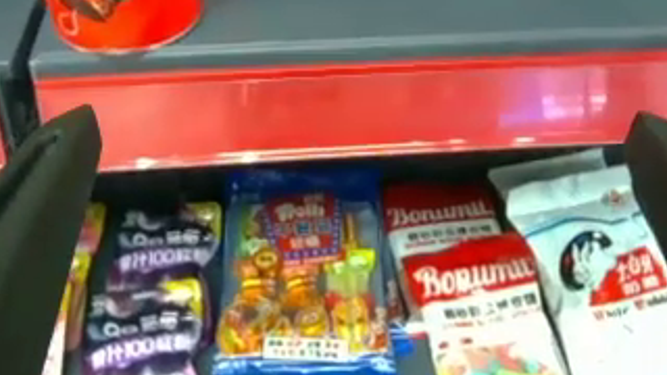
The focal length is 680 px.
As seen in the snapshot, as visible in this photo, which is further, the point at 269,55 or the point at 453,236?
the point at 453,236

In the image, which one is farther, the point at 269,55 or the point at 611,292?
the point at 611,292

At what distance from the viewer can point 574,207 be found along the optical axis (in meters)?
0.688

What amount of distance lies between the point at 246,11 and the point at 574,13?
144 millimetres

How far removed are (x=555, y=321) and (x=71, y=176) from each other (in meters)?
0.601

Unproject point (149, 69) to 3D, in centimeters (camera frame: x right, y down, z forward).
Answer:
(-7.5, -4.8, 27.7)

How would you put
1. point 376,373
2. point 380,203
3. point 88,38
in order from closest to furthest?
1. point 88,38
2. point 376,373
3. point 380,203

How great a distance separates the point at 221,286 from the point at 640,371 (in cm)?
38.6

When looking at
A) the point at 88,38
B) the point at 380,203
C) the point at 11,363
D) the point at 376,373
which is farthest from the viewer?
the point at 380,203

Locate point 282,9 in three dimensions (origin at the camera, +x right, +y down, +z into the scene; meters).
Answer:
(-0.022, -0.078, 0.299)

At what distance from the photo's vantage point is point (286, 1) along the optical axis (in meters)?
0.305

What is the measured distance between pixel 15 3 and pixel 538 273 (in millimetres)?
514

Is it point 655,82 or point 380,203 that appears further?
point 380,203

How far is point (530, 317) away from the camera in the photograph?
2.055 feet

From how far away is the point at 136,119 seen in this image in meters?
0.277

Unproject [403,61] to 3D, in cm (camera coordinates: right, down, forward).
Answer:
(2.9, -5.2, 28.5)

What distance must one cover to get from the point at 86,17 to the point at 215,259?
424 mm

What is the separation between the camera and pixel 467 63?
0.284 m

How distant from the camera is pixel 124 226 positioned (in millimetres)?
698

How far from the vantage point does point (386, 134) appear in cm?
29.0

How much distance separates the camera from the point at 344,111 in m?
0.285

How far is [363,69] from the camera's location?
0.280 meters

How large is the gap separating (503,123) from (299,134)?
0.286ft
